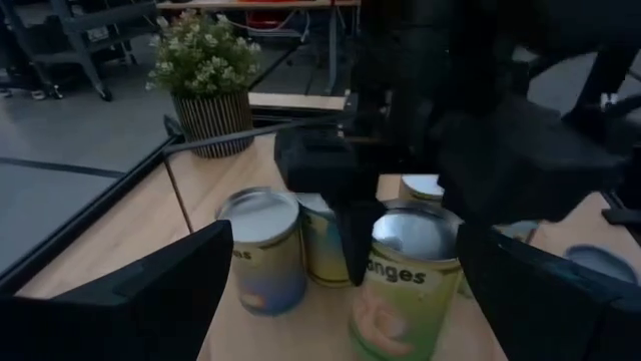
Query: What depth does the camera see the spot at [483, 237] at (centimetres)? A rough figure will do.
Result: 9 cm
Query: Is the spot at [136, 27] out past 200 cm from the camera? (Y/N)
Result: Y
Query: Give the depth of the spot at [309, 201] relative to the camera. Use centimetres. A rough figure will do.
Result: 27 cm
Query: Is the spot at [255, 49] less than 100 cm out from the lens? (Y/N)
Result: Y
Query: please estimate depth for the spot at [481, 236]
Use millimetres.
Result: 95 mm
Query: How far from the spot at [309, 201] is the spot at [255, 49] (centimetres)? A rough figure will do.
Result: 40 cm
